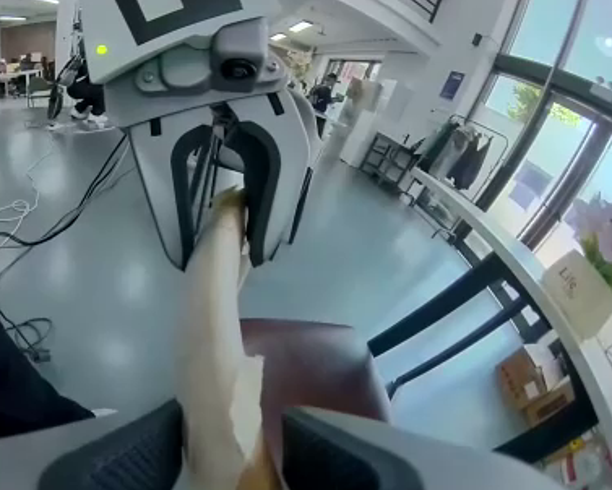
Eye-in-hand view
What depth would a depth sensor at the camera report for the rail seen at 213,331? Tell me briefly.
Its depth is about 0.09 meters.
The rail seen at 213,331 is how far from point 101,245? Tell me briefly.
I get 1.22 meters.
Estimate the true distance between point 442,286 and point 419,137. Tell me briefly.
2.81 meters or so.
